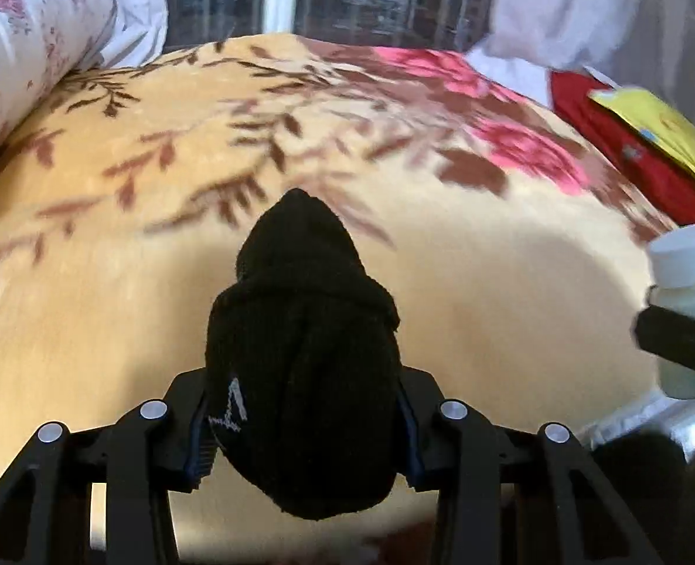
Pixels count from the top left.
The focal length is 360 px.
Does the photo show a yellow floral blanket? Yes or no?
yes
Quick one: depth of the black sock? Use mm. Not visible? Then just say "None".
roughly 69 mm
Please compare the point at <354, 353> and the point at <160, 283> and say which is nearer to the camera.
the point at <354, 353>
